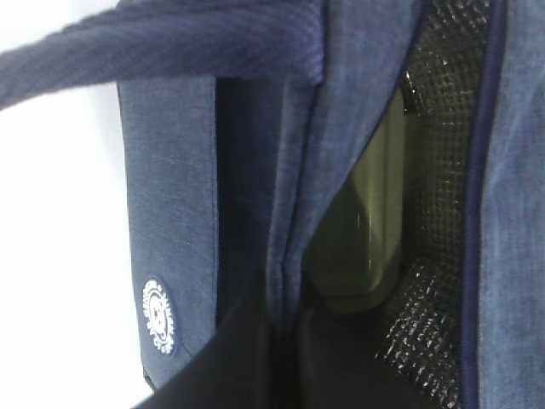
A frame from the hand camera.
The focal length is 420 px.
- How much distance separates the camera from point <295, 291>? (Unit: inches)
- Around 3.9 in.
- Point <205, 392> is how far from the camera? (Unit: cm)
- Around 6.4 cm.
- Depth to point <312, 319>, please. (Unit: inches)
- Around 3.5 in.
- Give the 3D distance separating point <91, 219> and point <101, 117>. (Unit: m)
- Around 0.061 m.
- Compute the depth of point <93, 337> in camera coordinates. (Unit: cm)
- Around 26.6 cm.
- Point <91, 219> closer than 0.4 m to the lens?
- Yes.
